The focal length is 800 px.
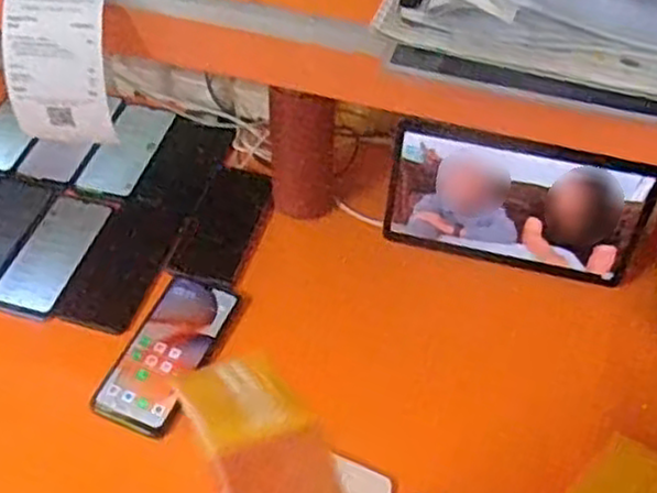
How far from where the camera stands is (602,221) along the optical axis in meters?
0.78

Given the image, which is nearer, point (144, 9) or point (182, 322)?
point (144, 9)

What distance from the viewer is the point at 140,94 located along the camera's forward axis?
98.9cm

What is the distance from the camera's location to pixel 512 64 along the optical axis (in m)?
0.54

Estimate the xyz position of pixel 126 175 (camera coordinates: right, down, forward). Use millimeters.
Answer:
(-231, -81, 907)

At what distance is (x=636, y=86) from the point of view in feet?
1.73

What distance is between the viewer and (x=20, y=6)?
1.916ft

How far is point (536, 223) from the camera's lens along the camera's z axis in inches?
31.57

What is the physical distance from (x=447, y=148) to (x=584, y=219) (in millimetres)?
153

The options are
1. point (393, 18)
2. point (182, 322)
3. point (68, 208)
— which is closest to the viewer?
point (393, 18)

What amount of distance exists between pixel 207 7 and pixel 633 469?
0.50 m

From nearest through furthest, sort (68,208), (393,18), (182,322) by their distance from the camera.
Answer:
(393,18) → (182,322) → (68,208)

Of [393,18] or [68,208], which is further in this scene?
[68,208]

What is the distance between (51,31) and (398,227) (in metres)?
0.40

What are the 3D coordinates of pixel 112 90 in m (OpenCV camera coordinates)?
(-0.270, -0.195, 0.996)

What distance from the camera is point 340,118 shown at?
3.153 feet

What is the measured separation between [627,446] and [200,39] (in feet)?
1.57

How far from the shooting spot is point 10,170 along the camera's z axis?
909 mm

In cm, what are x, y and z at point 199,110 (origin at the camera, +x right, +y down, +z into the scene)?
(-15.6, -16.5, 96.5)

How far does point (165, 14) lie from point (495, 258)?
1.487 ft

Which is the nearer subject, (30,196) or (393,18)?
(393,18)

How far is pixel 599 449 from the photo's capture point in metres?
0.69

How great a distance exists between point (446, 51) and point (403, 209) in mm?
299
